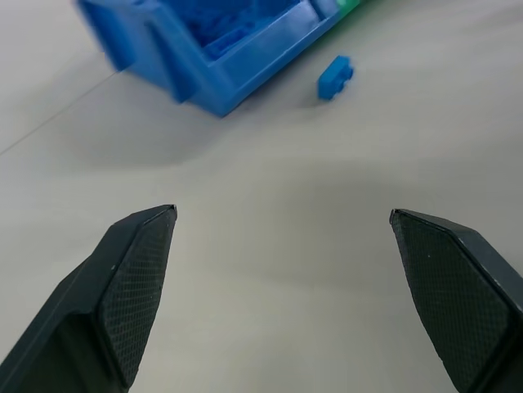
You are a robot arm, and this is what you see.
Ignore everything else; how wide is the small blue block (cm)? Roughly is fine. Spell it out. -> Two centimetres.
How far is the small blue block from where the picture was taken (cm)? Roughly is fine. Spell it out. -> Twenty-two centimetres.
Along its longest axis, how long is the small blue block (cm)? Roughly is fine. Spell it out. -> Four centimetres.
